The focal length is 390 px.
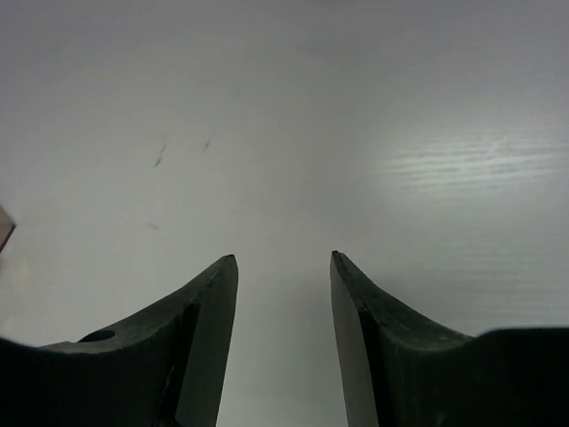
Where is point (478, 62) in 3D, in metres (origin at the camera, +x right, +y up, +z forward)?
(0.115, 0.090, 0.223)

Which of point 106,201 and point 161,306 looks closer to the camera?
point 161,306

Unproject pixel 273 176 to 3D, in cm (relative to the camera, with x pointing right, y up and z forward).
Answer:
(-0.7, 2.6, 26.6)

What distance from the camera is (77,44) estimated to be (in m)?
0.340

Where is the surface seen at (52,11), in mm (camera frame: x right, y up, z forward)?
(-212, 184, 353)

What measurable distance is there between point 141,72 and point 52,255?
17.5cm

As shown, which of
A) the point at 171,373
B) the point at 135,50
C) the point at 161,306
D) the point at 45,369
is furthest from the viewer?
the point at 135,50

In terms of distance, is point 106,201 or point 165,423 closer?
point 165,423

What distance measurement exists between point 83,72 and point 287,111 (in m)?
0.197

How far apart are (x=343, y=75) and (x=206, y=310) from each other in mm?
202

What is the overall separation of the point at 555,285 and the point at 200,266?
224mm

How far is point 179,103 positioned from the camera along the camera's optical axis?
0.297 m

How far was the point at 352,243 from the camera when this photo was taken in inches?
9.63

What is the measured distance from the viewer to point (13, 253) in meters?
0.355

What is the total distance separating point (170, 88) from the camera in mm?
301

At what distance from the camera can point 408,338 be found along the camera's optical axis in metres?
0.069

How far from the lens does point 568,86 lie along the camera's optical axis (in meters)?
0.206

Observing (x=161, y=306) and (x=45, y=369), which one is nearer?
(x=45, y=369)

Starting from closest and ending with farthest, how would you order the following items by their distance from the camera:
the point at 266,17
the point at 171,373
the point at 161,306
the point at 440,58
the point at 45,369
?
the point at 45,369 → the point at 171,373 → the point at 161,306 → the point at 440,58 → the point at 266,17

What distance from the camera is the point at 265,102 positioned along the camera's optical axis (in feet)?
0.891

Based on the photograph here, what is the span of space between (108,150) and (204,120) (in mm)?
93

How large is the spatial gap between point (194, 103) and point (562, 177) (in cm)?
24.7

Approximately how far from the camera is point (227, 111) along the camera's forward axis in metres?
0.282
